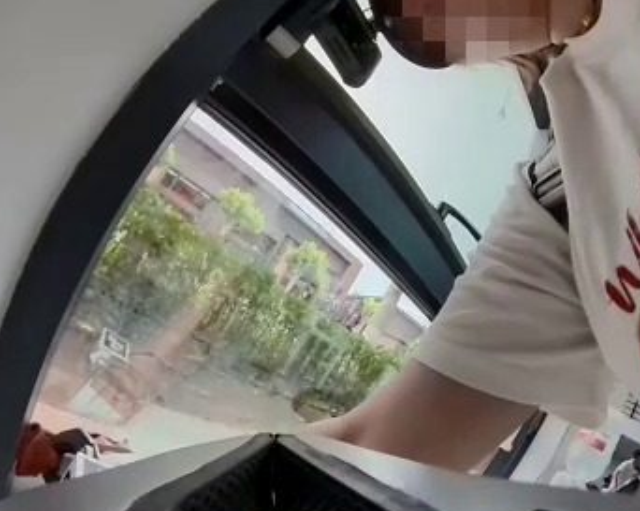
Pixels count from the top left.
farther one between the point at <257, 238> and the point at <139, 169> - The point at <257, 238>.
distance from camera to the point at <349, 130> - 34.7cm.
closer: the point at <201, 225> or the point at <457, 146> - The point at <201, 225>.
spatial distance the point at <337, 180> to the point at <349, 130> - 6.6cm.
depth of the point at <307, 145> - 31.6cm.
